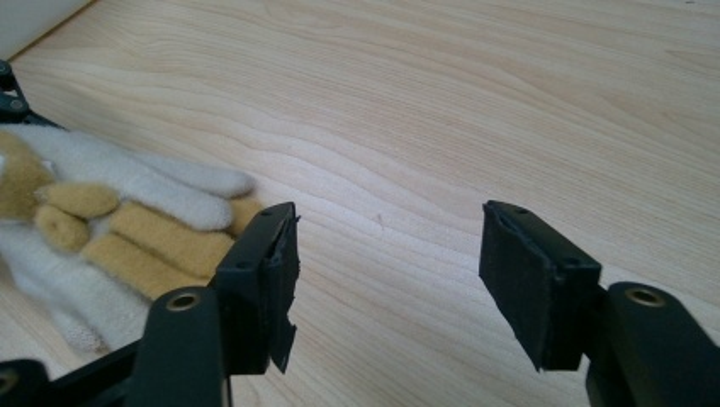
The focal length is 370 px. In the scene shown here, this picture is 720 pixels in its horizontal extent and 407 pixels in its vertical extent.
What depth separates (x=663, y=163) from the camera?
0.194m

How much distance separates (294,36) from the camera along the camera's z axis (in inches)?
11.27

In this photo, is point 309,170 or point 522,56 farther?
point 522,56

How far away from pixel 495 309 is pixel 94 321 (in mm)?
184

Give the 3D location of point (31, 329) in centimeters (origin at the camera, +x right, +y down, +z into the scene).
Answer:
(-16.5, 6.4, 18.5)

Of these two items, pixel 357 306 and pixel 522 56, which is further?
pixel 522 56

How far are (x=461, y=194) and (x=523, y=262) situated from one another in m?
0.121

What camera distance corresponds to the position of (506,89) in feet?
0.764

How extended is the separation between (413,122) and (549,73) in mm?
95

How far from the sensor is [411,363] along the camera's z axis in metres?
0.159

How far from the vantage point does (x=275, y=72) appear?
10.48 inches

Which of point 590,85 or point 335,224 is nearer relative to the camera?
point 335,224

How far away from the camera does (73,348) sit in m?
0.175

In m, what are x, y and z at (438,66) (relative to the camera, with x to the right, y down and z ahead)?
(0.054, -0.093, 0.250)

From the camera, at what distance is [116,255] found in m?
0.171

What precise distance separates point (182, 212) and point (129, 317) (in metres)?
0.054

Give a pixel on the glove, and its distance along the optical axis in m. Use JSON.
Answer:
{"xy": [102, 226], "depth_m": 0.180}

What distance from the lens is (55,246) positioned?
177 millimetres
